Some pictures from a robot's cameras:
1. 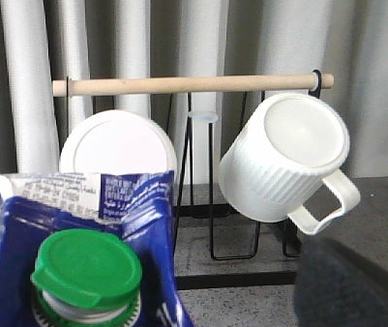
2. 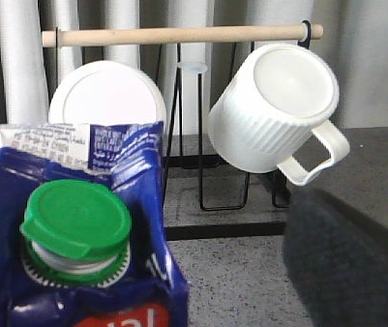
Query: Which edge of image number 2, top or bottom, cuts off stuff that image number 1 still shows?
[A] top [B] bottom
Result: A
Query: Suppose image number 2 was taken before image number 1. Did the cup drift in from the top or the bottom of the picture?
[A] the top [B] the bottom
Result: A
